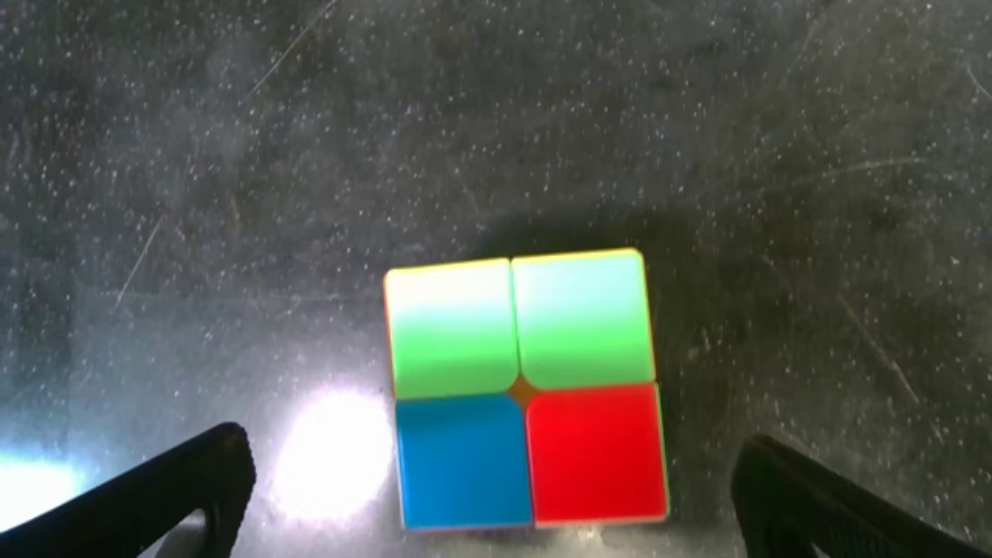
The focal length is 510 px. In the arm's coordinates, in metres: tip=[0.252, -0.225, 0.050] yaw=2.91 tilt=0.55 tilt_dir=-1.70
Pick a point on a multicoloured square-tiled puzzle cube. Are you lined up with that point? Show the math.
Multicoloured square-tiled puzzle cube: pixel (532, 444)
Spot straight below the gripper: (494, 439)
Error right in the picture ≈ 0.007 m
Error up in the picture ≈ 0.000 m
Picture right, in the arm's axes = (cos(yaw), sin(yaw)) = (cos(2.91), sin(2.91)) = (-0.973, 0.230)
Picture up, in the arm's axes = (-sin(yaw), cos(yaw)) = (-0.230, -0.973)
Move = error right × picture right + error up × picture up = 0.007 × (-0.973, 0.230) + 0.000 × (-0.230, -0.973) = (-0.007, 0.002) m
Target = tip + move = (0.252, -0.225) + (-0.007, 0.002) = (0.245, -0.223) m
Length of the move = √((-0.007)² + 0.002²) = 0.007 m
Lined up (within 0.02 m)? 0.007 < 0.02, so yes
